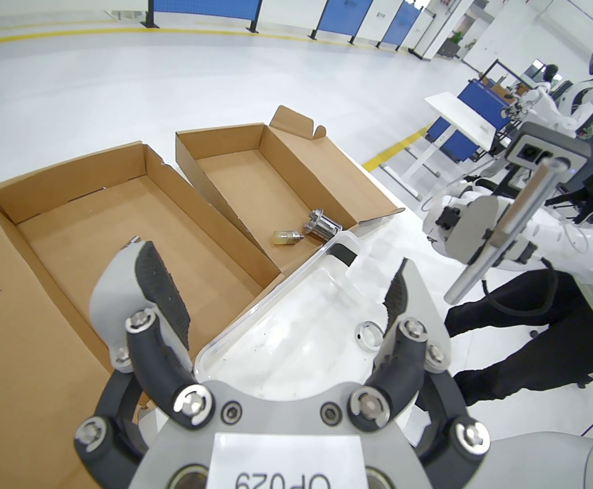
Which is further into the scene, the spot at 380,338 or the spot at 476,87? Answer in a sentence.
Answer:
From the camera's viewpoint, the farther of the spot at 380,338 and the spot at 476,87 is the spot at 476,87.
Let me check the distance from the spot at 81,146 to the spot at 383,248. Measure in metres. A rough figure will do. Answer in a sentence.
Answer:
The actual distance between the spot at 81,146 and the spot at 383,248 is close to 1.53 metres.
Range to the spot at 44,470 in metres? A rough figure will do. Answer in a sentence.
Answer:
The range from the camera to the spot at 44,470 is 0.15 metres.
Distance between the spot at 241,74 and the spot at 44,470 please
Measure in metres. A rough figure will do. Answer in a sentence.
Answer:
The actual distance between the spot at 241,74 and the spot at 44,470 is close to 2.76 metres.
